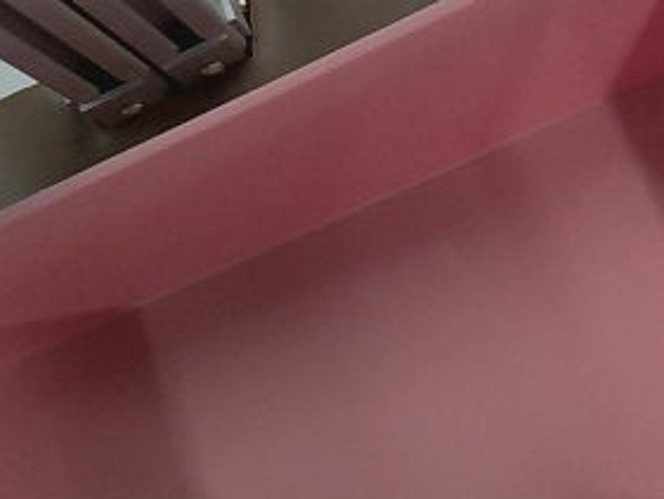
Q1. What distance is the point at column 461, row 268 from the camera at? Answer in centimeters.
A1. 36.6 centimeters

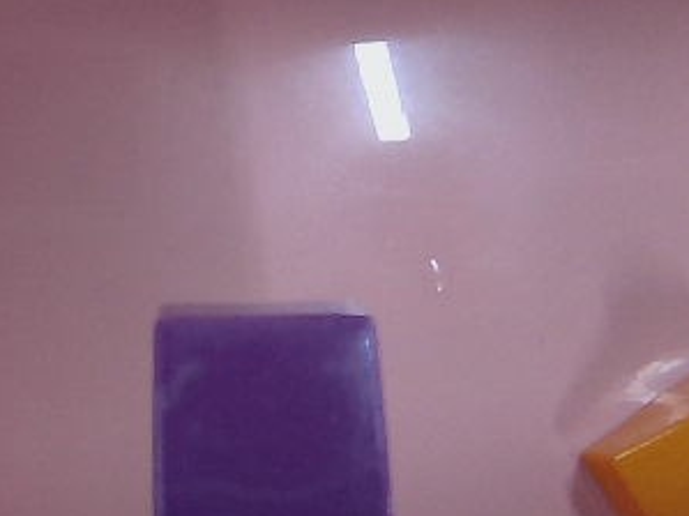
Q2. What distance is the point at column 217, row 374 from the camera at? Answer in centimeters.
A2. 13.4 centimeters

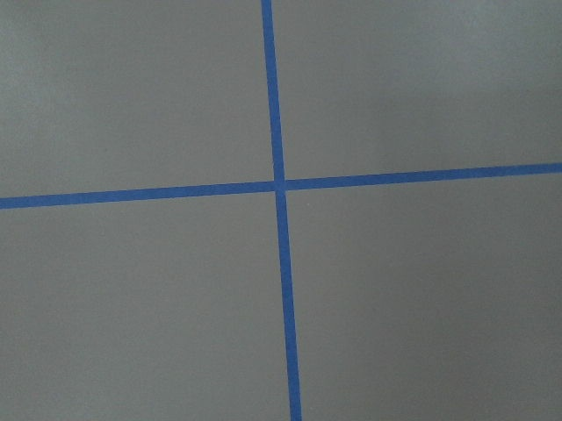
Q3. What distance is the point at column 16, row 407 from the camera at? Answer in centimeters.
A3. 34.5 centimeters

